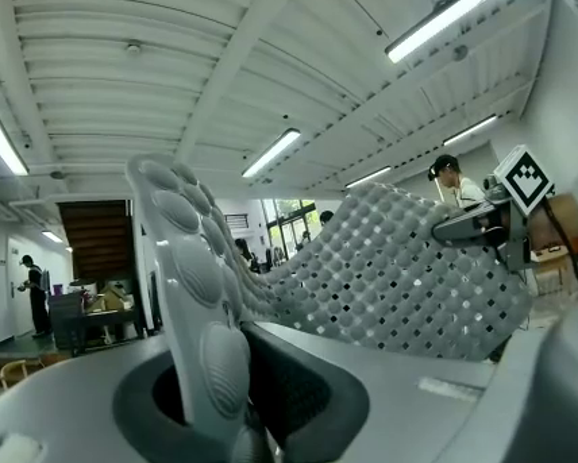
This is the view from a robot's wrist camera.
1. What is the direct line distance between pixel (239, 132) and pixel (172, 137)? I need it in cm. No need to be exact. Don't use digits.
eighty-seven centimetres
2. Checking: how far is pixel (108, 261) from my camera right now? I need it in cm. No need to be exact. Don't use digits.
three hundred thirty-four centimetres
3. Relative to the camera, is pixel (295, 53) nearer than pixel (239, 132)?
yes
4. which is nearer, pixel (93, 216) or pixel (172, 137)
pixel (172, 137)
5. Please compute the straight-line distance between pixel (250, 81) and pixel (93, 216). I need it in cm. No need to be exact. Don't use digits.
three hundred forty-eight centimetres
